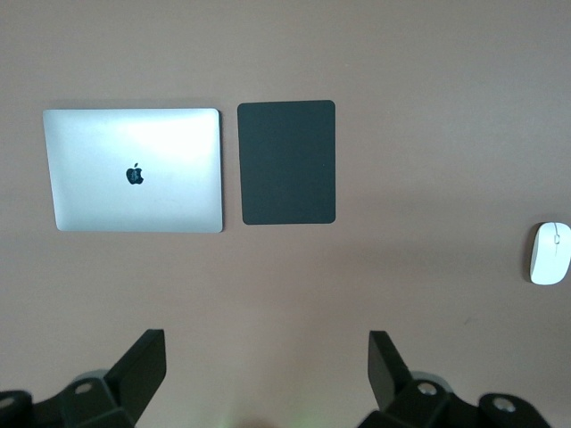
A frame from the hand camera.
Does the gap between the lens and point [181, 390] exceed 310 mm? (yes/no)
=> Yes.
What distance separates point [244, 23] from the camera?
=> 555 mm.
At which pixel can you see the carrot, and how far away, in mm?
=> This image doesn't seem to have a carrot in it.
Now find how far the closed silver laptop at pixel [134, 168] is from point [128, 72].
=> 160 mm.
